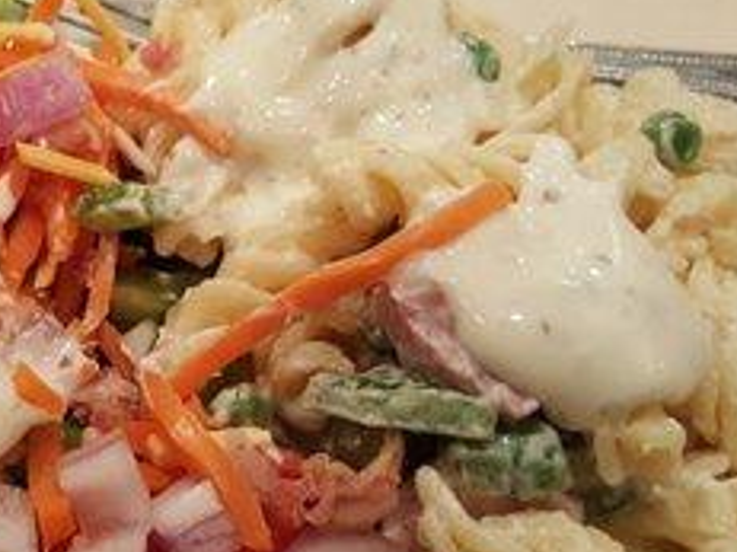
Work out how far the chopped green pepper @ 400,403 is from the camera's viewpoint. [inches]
It's about 15.1 inches away.
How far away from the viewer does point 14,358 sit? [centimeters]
That's 38.8 centimeters.
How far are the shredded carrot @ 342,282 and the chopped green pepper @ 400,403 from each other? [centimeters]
approx 2.1 centimeters
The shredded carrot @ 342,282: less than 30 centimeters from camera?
nope
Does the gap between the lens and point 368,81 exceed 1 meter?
nope
